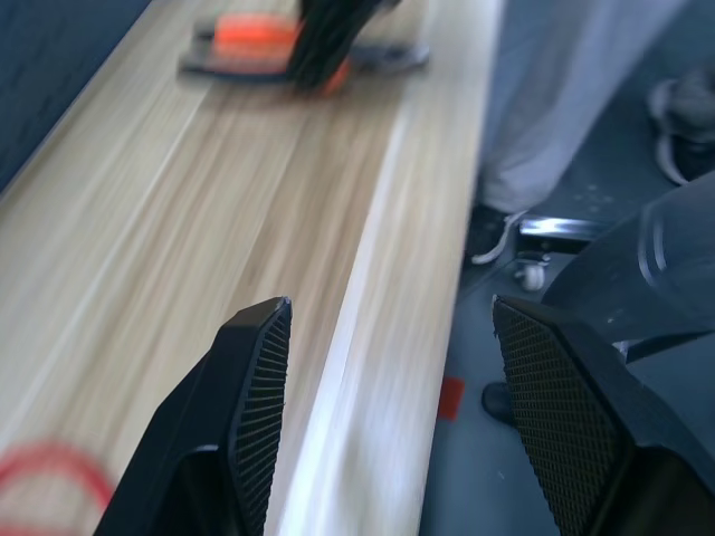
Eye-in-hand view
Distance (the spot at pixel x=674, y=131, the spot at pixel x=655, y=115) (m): 0.08
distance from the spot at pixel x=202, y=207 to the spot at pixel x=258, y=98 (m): 0.09
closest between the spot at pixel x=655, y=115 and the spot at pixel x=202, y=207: spot at pixel x=202, y=207
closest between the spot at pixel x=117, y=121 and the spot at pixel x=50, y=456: spot at pixel x=50, y=456
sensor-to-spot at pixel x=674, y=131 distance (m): 1.02
